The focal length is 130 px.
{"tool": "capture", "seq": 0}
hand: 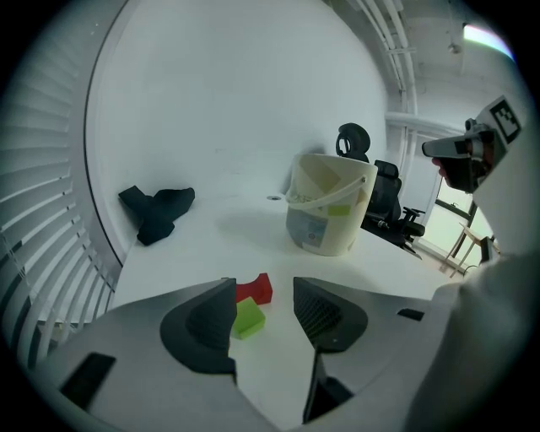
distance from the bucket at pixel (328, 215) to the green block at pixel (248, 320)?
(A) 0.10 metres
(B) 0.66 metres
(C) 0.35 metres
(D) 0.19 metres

(D) 0.19 metres

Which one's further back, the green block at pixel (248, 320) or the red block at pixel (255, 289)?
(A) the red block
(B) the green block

(A) the red block

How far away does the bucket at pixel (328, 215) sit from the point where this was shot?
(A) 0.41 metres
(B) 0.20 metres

(B) 0.20 metres

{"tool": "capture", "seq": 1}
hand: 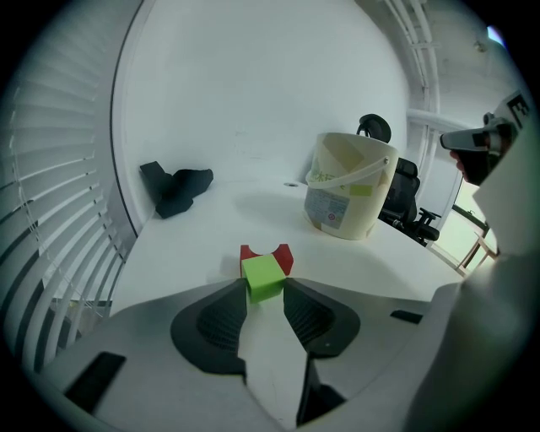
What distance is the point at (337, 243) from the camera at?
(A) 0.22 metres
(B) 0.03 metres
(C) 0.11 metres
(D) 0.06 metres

(A) 0.22 metres

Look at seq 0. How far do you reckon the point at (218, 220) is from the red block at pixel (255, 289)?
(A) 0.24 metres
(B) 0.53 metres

(A) 0.24 metres

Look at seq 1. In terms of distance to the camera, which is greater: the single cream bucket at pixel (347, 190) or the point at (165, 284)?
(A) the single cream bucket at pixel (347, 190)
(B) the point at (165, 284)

(A) the single cream bucket at pixel (347, 190)

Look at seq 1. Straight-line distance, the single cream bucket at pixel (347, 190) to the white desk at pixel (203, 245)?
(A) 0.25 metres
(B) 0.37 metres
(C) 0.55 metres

(A) 0.25 metres

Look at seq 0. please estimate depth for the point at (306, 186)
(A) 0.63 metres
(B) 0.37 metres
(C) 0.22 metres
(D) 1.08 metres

(C) 0.22 metres

